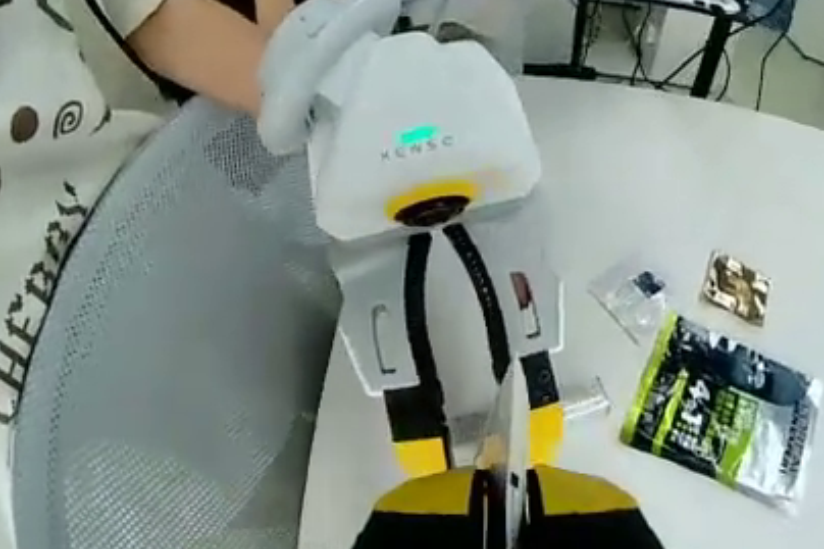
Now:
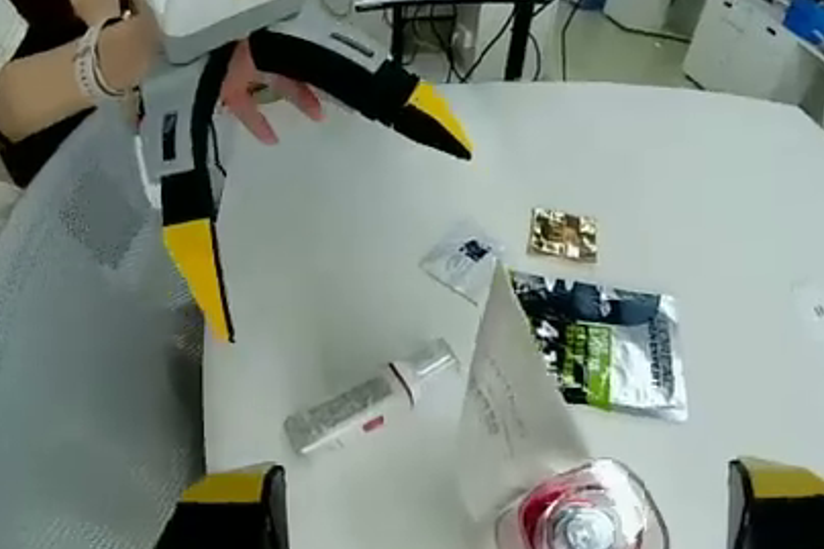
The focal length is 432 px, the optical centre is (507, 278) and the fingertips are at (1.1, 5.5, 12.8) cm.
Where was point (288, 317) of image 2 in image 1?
[443, 310]
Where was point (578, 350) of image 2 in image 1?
[723, 418]
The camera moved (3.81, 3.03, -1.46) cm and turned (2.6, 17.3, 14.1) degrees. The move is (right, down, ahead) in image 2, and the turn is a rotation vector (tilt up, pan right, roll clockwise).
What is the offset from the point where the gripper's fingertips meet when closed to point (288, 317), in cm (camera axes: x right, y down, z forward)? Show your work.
Same point in image 1: (443, 310)
Lens distortion: too large to triangulate
Depth ≈ 30.7 cm
Right of the camera ≈ -17.2 cm
Down from the camera ≈ 3.1 cm
Offset = (right, down, depth) − fingertips = (-17.2, 3.1, 30.7) − (1.1, 5.5, 12.8) = (-18.3, -2.4, 17.9) cm
Would closing now pinch that exact spot? no
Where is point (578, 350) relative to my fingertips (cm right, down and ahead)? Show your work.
Same point in image 1: (723, 418)
Lens distortion: too large to triangulate
Depth ≈ 32.3 cm
Right of the camera = (x − centre x) × depth ÷ focal length = (578 − 507) × 32.3 ÷ 432 = 5.3 cm
Down from the camera = (y − centre y) × depth ÷ focal length = (350 − 278) × 32.3 ÷ 432 = 5.4 cm
Offset = (right, down, depth) − fingertips = (5.3, 5.4, 32.3) − (1.1, 5.5, 12.8) = (4.2, -0.1, 19.5) cm
Would closing now pinch that exact spot? no
